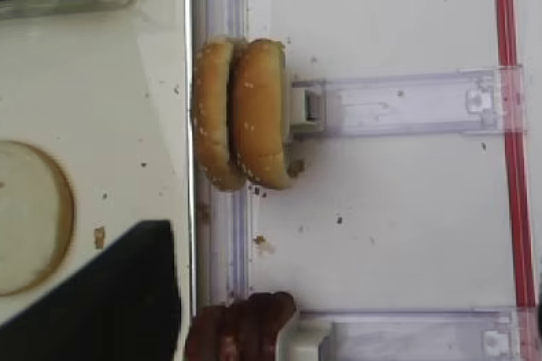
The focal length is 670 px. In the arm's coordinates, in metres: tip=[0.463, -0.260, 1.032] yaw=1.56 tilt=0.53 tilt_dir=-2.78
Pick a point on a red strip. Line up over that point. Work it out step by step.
Red strip: at (513, 143)
Going straight down, the gripper lands at: (455, 199)
Gap right in the picture ≈ 0.034 m
Gap up in the picture ≈ 0.032 m
Picture right, in the arm's axes = (cos(yaw), sin(yaw)) = (cos(1.56), sin(1.56)) = (0.011, 1.000)
Picture up, in the arm's axes = (-sin(yaw), cos(yaw)) = (-1.000, 0.011)
Move = gap right × picture right + gap up × picture up = 0.034 × (0.011, 1.000) + 0.032 × (-1.000, 0.011) = (-0.032, 0.034) m
Goal = tip + move = (0.463, -0.260) + (-0.032, 0.034) = (0.431, -0.226) m
Distance to move = √((-0.032)² + 0.034²) = 0.047 m
Already lined up (within 0.02 m)? 0.047 ≥ 0.02, so no
